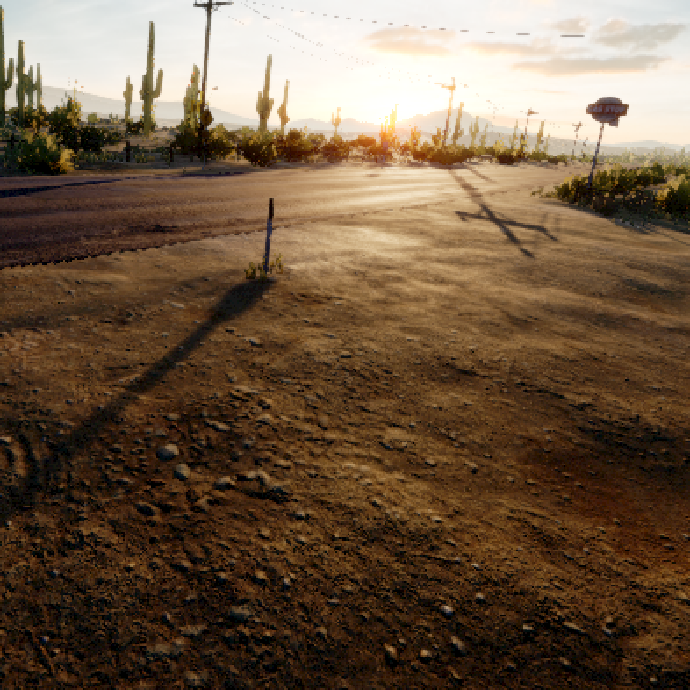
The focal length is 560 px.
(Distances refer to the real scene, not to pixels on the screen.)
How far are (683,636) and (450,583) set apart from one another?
1138 millimetres

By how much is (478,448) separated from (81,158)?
21.0 m

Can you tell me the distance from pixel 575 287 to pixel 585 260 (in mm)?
2768

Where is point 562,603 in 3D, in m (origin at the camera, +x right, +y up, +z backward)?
(1.07, -1.29, -3.29)

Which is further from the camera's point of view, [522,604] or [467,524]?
[467,524]

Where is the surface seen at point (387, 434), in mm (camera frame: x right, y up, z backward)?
(285, -651, -4514)

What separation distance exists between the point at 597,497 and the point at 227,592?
281 cm

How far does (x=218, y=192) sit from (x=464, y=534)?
45.6ft

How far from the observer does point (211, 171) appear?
22779mm

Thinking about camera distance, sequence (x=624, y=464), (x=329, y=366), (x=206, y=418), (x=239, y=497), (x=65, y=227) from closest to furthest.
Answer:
(x=239, y=497) < (x=206, y=418) < (x=624, y=464) < (x=329, y=366) < (x=65, y=227)

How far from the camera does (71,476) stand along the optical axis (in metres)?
3.30

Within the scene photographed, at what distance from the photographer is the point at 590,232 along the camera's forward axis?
17652 millimetres

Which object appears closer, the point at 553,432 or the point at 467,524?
the point at 467,524

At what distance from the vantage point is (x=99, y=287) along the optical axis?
6.42 m

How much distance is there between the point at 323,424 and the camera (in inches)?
175

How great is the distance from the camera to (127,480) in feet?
11.1

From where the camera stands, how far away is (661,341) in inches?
332

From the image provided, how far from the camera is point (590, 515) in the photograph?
418 cm

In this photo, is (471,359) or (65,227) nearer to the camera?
(471,359)

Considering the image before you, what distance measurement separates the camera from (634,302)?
10323mm

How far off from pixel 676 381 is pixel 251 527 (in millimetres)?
5622

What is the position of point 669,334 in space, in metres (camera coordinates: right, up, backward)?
(4.54, 0.24, -8.86)

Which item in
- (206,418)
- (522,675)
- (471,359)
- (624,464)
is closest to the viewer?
(522,675)
